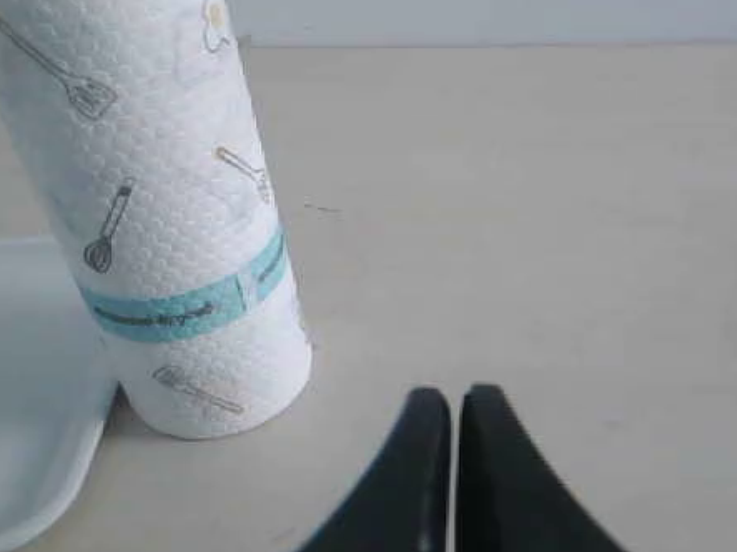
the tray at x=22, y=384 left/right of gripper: left
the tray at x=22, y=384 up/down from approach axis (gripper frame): 13 centimeters down
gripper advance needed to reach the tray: 23 centimeters
